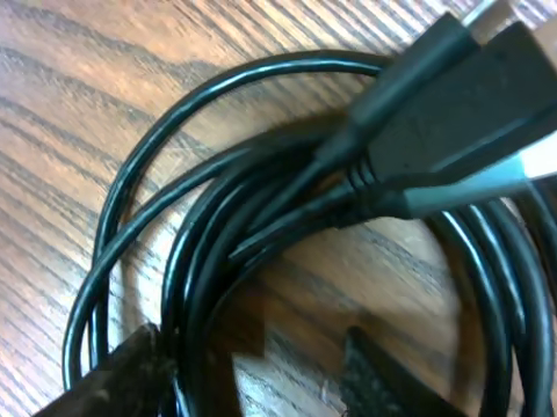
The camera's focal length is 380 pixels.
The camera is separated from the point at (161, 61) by 9.6 cm.
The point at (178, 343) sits 9.4 cm from the camera.
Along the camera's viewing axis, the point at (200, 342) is 9.3 cm out.
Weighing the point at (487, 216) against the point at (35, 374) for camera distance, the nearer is the point at (487, 216).
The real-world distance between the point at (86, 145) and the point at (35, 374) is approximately 7.6 cm.
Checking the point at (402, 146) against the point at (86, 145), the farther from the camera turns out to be the point at (86, 145).
